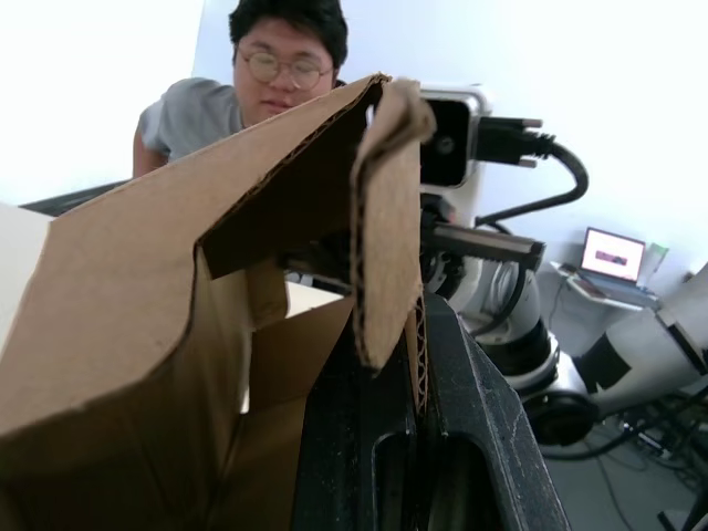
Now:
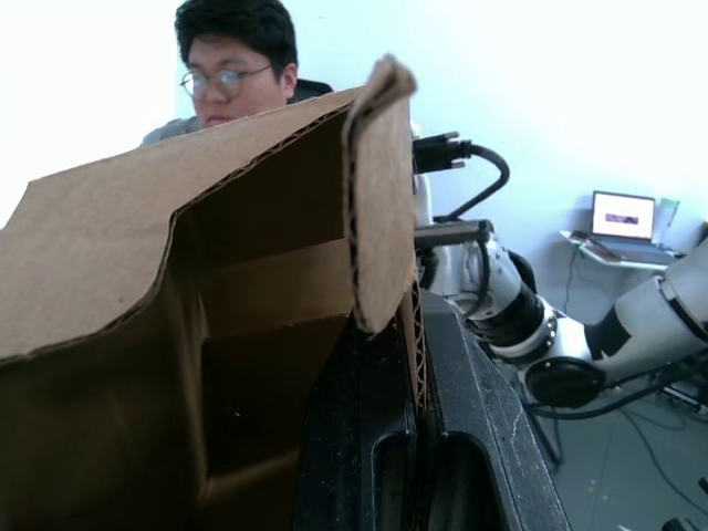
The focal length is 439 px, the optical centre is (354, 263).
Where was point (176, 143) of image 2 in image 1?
moved
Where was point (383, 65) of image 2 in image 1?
moved
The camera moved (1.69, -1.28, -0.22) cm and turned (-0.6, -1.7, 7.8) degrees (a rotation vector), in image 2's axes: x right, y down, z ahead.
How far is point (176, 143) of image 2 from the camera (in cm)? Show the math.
Match in image 1: it moved, so can't triangulate
Depth by eye ≈ 9.0 cm
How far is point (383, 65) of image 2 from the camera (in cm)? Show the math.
Match in image 1: it moved, so can't triangulate
Depth by eye ≈ 6.4 cm
